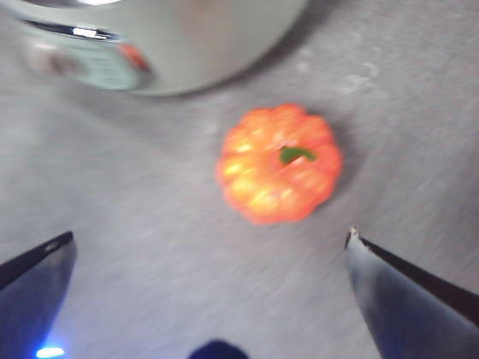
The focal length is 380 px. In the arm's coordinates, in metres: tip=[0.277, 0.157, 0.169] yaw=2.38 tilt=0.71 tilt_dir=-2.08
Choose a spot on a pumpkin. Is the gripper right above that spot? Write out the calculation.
Pumpkin: pixel (280, 162)
Spot straight below the gripper: (254, 268)
Gap right in the image ≈ 0.023 m
Gap up in the image ≈ 0.062 m
Image right, in the arm's axes = (cos(yaw), sin(yaw)) = (cos(2.38), sin(2.38)) = (-0.724, 0.690)
Image up, in the arm's axes = (-sin(yaw), cos(yaw)) = (-0.690, -0.724)
Move = gap right * image right + gap up * image up = 0.023 * (-0.724, 0.690) + 0.062 * (-0.690, -0.724) = (-0.059, -0.029) m
Goal = tip + move = (0.277, 0.157) + (-0.059, -0.029) = (0.218, 0.128) m
Distance to move = sqrt((-0.059)^2 + (-0.029)^2) = 0.066 m
Lined up (within 0.02 m)? 0.066 >= 0.02, so no
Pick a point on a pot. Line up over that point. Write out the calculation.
Pot: pixel (162, 25)
Spot straight below the gripper: (254, 268)
Gap right in the image ≈ -0.041 m
Gap up in the image ≈ 0.131 m
Image right, in the arm's axes = (cos(yaw), sin(yaw)) = (cos(2.38), sin(2.38)) = (-0.724, 0.690)
Image up, in the arm's axes = (-sin(yaw), cos(yaw)) = (-0.690, -0.724)
Move = gap right * image right + gap up * image up = -0.041 * (-0.724, 0.690) + 0.131 * (-0.690, -0.724) = (-0.061, -0.123) m
Goal = tip + move = (0.277, 0.157) + (-0.061, -0.123) = (0.216, 0.034) m
Distance to move = sqrt((-0.061)^2 + (-0.123)^2) = 0.137 m
Lined up to begin with (within 0.02 m)? 0.137 >= 0.02, so no
